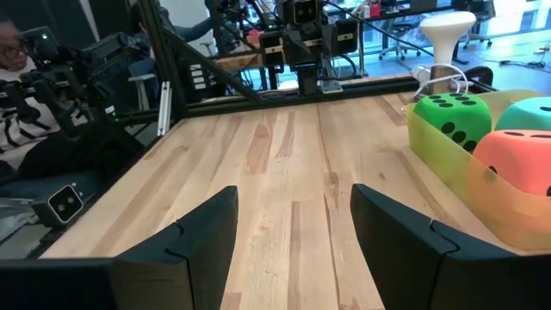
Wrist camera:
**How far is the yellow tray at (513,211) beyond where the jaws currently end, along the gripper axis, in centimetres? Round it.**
12

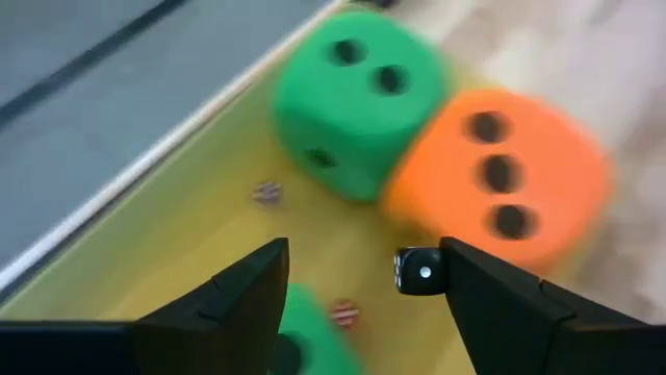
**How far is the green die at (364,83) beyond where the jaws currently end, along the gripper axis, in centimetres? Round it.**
8

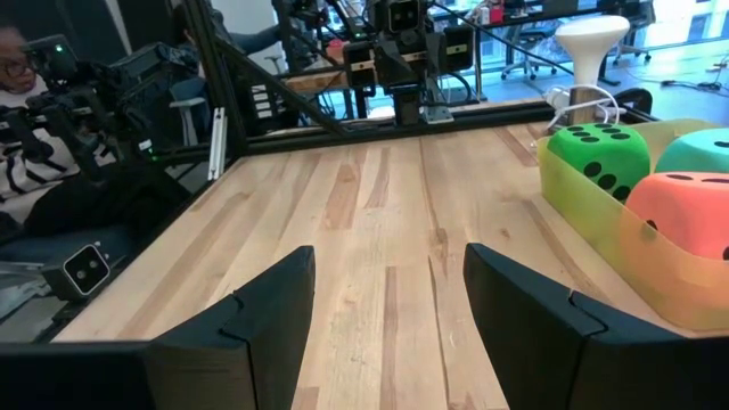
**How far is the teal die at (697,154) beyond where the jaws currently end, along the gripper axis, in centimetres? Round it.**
23

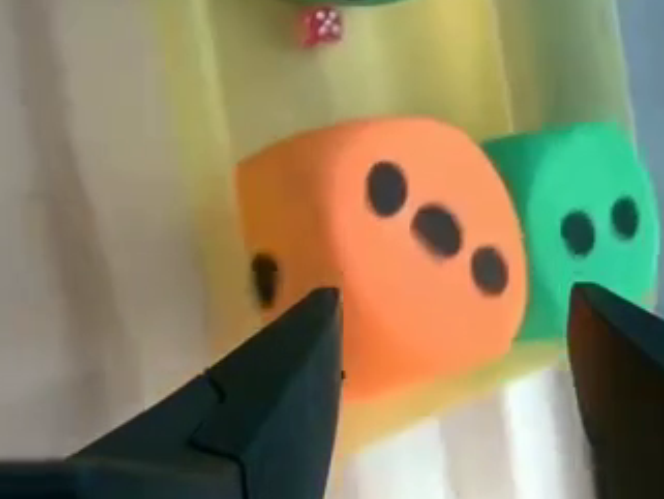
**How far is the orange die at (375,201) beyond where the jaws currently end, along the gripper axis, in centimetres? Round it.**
9

